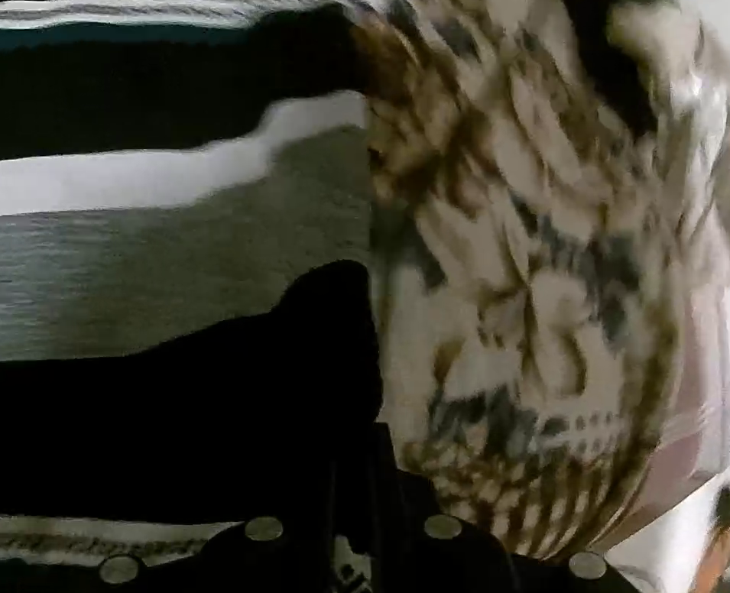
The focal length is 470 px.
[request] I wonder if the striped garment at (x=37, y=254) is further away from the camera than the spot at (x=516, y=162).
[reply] nope
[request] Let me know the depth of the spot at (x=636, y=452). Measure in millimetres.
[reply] The depth is 343 mm.
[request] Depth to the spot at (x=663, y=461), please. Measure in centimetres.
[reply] 36.8 cm from the camera.
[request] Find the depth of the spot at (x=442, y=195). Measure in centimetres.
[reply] Maybe 28.9 cm.
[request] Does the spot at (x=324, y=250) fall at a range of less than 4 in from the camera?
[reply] nope
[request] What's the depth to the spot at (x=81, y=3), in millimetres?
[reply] It's roughly 195 mm from the lens.
